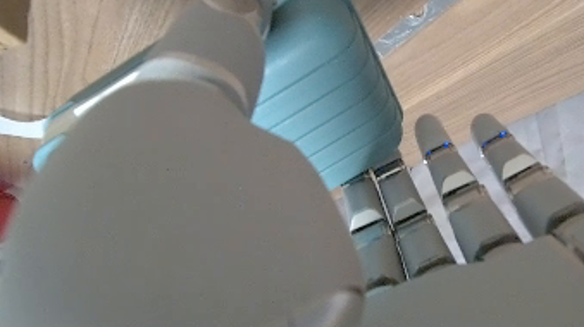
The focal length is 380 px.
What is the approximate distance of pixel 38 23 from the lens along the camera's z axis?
265mm

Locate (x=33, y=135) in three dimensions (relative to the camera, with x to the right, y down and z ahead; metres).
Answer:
(-0.219, -0.022, 0.406)

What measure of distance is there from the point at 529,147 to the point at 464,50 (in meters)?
0.214

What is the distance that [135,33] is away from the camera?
275 millimetres

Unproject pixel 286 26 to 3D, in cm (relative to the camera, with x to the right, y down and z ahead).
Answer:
(0.0, -3.6, 11.4)

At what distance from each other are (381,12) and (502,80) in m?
0.173

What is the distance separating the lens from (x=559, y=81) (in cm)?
35.3

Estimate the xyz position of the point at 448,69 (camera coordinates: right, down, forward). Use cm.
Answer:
(14.1, -7.8, 32.4)

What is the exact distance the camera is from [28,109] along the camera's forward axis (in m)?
0.360

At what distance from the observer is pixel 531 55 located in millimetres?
306

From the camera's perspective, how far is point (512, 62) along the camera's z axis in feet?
1.037

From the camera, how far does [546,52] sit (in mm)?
301

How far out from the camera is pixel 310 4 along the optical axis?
112mm

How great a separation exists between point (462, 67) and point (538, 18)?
0.075 metres

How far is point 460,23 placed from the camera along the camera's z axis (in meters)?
0.265

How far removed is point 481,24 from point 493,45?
0.034 meters
